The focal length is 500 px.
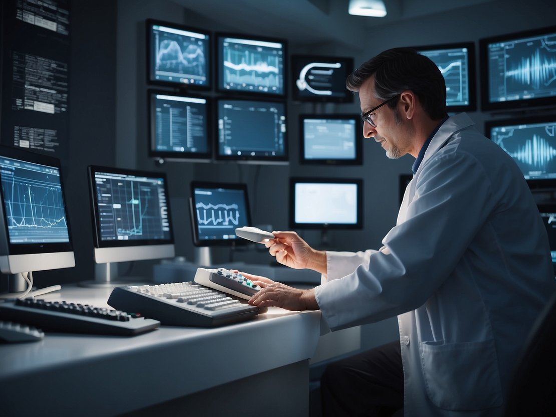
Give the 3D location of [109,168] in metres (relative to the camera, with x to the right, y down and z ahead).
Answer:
(-0.63, -0.15, 1.88)

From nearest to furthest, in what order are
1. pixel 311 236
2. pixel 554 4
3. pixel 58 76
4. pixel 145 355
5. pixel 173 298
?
pixel 145 355 → pixel 173 298 → pixel 58 76 → pixel 554 4 → pixel 311 236

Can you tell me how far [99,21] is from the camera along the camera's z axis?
2.35 m

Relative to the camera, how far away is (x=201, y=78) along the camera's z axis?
244cm

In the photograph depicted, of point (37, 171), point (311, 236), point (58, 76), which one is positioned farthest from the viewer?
point (311, 236)

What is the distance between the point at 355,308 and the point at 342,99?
6.08ft

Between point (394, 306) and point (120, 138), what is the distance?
5.83 ft

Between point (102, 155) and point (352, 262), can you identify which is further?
point (102, 155)

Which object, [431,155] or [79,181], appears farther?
[79,181]

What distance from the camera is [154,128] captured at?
2285mm

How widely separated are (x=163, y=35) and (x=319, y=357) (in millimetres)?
1596

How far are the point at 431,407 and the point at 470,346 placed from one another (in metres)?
0.19

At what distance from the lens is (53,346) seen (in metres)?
0.90

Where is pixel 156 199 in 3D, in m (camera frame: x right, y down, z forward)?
(-0.50, -0.04, 2.08)

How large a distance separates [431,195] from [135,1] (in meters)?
2.02

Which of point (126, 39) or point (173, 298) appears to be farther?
point (126, 39)

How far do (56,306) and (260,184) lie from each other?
239 centimetres

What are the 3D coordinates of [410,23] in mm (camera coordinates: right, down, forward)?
(843, -1172, 3189)

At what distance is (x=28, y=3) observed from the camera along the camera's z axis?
1984 mm

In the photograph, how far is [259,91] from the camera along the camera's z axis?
8.39ft

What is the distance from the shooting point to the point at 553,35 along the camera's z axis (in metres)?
2.33

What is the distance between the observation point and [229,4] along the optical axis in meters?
2.77

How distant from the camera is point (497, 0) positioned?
2861 mm
